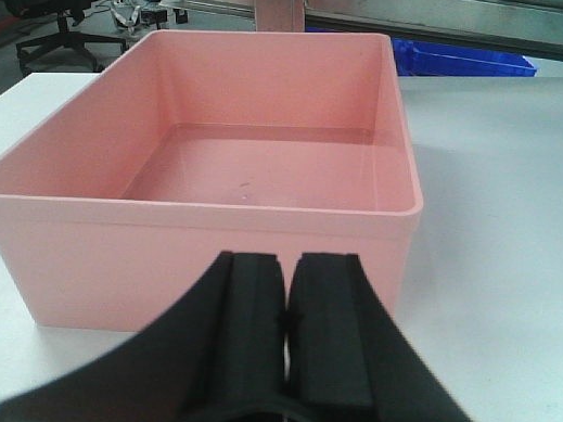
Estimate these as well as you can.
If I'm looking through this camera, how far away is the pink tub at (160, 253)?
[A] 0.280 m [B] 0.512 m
A

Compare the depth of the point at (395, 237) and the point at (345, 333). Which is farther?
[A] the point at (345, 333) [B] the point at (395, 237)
B

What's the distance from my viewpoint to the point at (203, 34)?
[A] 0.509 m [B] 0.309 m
A

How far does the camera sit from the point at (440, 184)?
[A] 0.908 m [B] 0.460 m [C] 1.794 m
B

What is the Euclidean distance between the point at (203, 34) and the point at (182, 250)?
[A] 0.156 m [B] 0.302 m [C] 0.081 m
B

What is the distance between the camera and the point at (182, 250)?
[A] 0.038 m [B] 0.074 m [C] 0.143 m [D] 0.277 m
D

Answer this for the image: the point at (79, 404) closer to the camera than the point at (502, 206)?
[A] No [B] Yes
B

